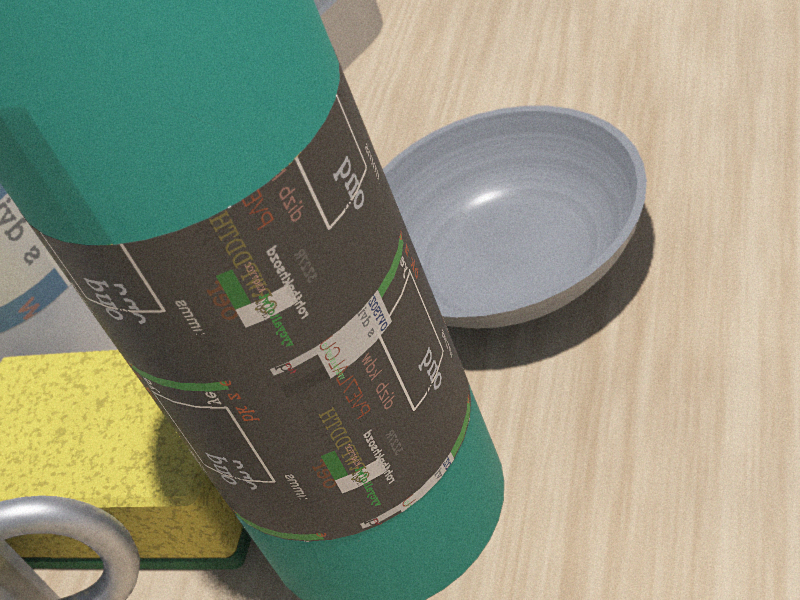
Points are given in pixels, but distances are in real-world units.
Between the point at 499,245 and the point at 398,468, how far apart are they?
13.9 cm

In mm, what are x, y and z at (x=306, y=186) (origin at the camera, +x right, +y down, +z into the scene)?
(-19, -23, 239)

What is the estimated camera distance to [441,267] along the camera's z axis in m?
0.417

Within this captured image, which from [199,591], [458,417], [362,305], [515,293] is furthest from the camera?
[515,293]

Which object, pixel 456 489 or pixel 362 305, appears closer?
pixel 362 305

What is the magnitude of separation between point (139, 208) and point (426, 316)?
3.50 inches

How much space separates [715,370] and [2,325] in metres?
0.236

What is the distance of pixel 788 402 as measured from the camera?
13.42 inches

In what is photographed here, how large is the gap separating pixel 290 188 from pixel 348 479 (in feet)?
0.282

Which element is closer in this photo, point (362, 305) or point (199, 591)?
point (362, 305)

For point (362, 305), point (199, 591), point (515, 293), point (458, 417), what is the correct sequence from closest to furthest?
point (362, 305)
point (458, 417)
point (199, 591)
point (515, 293)

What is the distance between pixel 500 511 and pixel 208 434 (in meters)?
0.103

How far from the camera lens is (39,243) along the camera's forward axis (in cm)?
39.9

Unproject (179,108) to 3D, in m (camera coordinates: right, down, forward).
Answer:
(-0.040, -0.035, 0.213)

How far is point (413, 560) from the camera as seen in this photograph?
1.047 ft

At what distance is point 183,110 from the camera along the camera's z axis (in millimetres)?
214

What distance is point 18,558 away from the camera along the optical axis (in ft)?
1.125

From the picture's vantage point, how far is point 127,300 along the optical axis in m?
0.246

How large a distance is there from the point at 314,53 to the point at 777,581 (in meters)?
0.181

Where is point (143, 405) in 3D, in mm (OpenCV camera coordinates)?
(-79, 32, 364)

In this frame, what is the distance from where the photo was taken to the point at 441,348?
0.300 m

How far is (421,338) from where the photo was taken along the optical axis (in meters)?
0.288
